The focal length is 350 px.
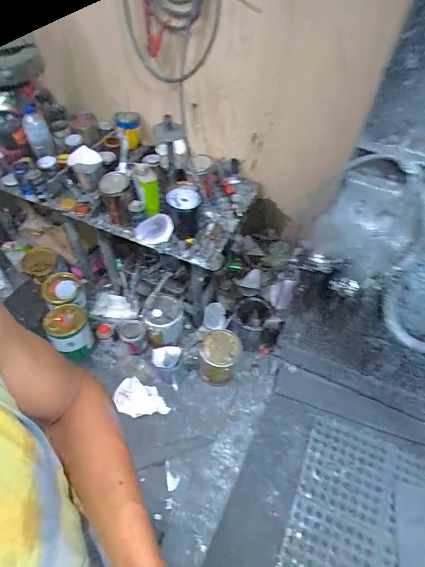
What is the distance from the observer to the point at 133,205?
1104 mm

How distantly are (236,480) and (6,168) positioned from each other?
4.646 ft

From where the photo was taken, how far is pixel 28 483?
25.6cm

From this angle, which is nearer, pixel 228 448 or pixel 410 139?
pixel 410 139

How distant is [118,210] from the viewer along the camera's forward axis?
114.4cm

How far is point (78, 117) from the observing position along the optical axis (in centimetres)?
137.9

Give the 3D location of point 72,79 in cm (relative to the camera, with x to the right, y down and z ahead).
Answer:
(-51.1, -74.5, 127.3)

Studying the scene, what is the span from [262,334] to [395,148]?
0.862 meters

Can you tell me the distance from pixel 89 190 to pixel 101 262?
1.411 ft

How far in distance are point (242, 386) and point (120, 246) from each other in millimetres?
803

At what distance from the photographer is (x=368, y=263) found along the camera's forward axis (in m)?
0.795

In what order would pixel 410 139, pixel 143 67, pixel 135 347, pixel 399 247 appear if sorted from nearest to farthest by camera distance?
1. pixel 410 139
2. pixel 399 247
3. pixel 143 67
4. pixel 135 347

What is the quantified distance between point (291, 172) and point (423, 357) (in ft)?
2.639

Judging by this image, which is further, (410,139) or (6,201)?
(6,201)

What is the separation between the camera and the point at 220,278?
1.512 m

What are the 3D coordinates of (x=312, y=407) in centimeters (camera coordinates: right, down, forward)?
(40.5, 49.9, 140.8)

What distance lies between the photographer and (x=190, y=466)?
126.6 cm

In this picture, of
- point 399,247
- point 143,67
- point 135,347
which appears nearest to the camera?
point 399,247

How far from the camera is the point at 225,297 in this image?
151.7cm

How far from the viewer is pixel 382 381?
50.35 inches

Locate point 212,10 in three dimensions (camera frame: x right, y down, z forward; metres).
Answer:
(-0.001, -0.702, 0.896)

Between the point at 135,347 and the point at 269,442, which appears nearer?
the point at 269,442

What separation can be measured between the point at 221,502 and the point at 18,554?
116.2cm
